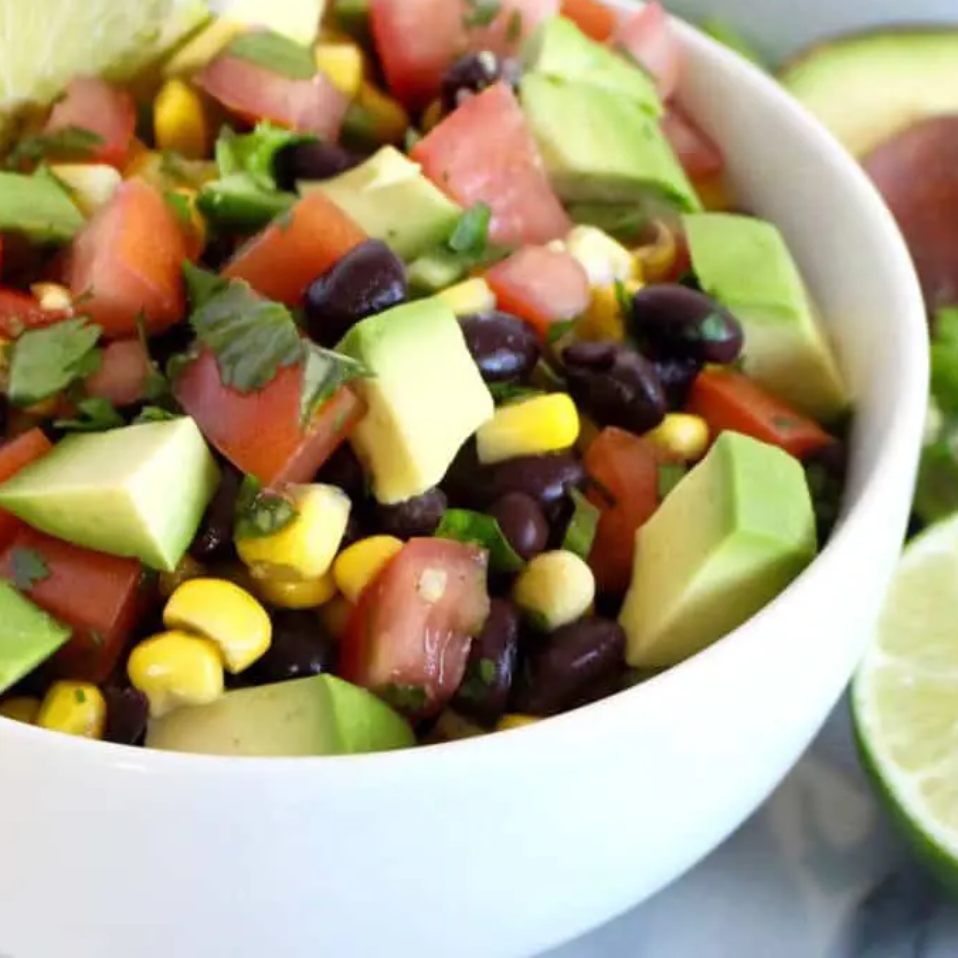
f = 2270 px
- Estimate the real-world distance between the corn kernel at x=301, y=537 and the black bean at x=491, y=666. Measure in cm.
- 2.1 centimetres.
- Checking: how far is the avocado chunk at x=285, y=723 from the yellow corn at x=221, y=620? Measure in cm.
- 1.2 centimetres.
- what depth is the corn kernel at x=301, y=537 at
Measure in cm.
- 20.2 centimetres.
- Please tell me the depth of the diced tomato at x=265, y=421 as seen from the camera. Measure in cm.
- 20.7 centimetres.
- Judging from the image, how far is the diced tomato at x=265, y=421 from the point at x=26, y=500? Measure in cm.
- 2.3 centimetres.
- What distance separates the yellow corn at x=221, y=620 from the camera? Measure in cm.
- 20.0 centimetres.
